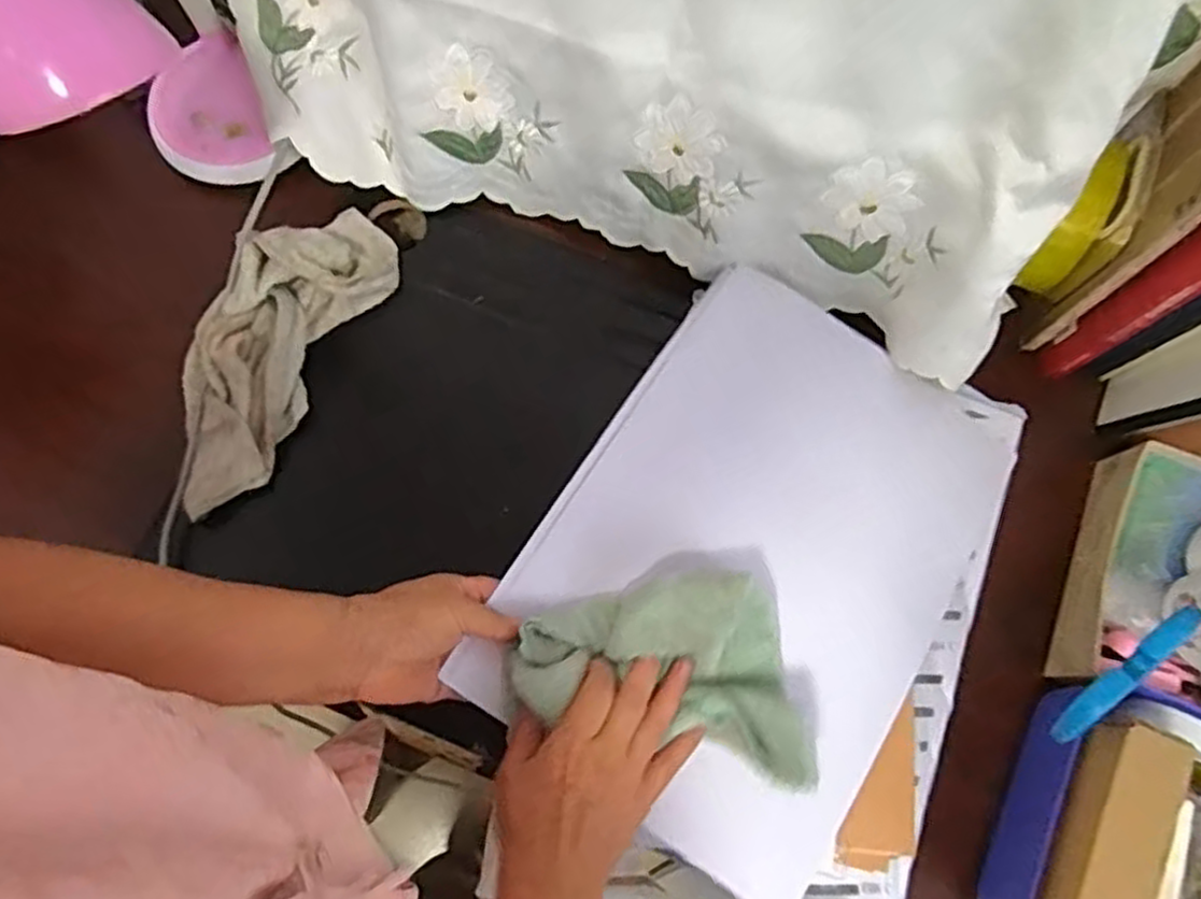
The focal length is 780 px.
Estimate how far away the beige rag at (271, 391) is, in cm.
59.7
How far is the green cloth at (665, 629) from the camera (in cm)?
48.3
